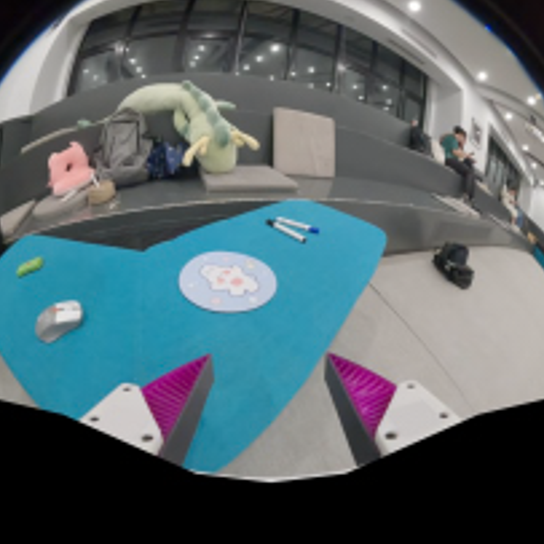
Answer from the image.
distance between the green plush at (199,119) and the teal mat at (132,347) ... 1.113 m
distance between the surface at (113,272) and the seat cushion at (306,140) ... 1.401 m
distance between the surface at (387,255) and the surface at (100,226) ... 1.777 m
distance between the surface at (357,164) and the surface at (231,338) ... 1.832 m
